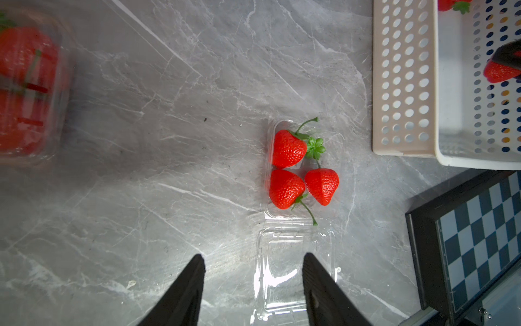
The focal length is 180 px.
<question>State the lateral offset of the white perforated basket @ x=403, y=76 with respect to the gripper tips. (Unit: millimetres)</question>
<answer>191 mm right</answer>
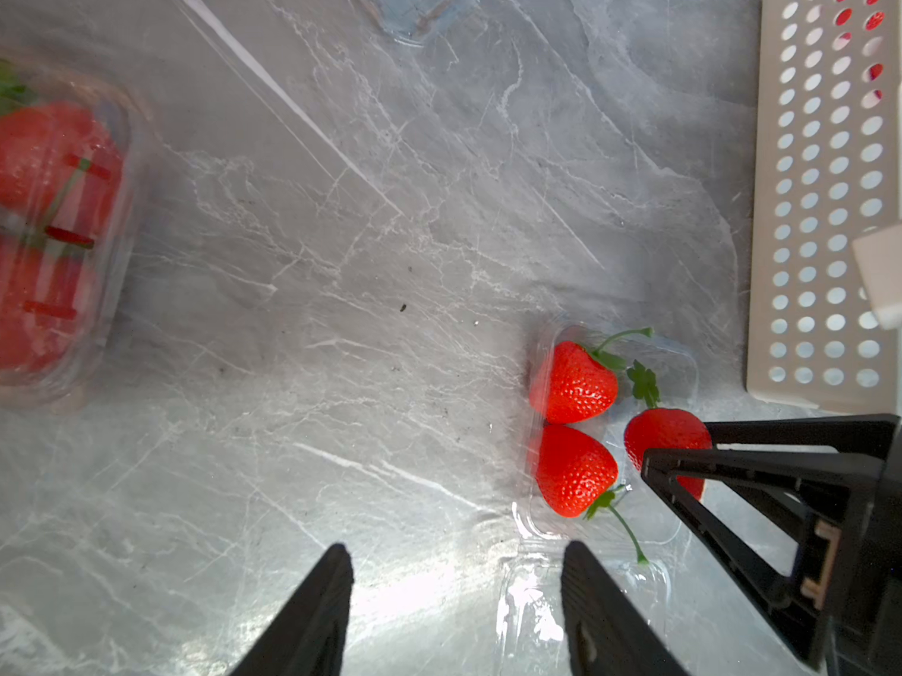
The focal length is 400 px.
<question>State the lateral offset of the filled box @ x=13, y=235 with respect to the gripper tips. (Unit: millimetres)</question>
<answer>136 mm left</answer>
